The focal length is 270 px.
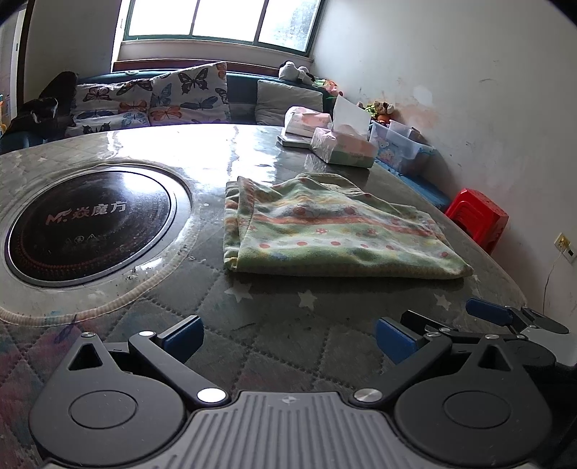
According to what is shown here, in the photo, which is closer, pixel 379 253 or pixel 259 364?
pixel 259 364

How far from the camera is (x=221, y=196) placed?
0.328 m

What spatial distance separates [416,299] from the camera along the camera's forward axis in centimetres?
26.5

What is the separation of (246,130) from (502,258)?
161.6cm

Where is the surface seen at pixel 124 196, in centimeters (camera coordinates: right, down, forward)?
(-21.2, -7.2, 28.7)

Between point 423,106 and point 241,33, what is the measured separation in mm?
1978

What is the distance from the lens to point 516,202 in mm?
1145

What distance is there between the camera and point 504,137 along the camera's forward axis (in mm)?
1115

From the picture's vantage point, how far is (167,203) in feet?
0.970

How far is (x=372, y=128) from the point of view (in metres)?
1.723

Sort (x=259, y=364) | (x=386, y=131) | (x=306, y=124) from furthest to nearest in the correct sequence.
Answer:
(x=386, y=131) → (x=306, y=124) → (x=259, y=364)

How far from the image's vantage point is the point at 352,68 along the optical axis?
6.739ft

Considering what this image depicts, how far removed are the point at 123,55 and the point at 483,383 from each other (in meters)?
2.850

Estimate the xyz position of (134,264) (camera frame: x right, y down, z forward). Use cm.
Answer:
(-14.2, 1.0, 21.3)

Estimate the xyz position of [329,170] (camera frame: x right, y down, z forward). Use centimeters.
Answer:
(7.2, -15.7, 48.8)

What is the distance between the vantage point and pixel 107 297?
0.179 metres

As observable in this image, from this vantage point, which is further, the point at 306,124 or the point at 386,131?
the point at 386,131

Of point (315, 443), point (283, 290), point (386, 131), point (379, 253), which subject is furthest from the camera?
point (386, 131)

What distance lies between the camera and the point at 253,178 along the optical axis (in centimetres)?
38.9

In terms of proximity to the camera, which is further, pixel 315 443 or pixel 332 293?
pixel 332 293

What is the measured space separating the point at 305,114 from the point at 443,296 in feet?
1.792

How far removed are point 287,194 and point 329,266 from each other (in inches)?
5.15

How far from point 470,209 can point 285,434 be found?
4.950ft
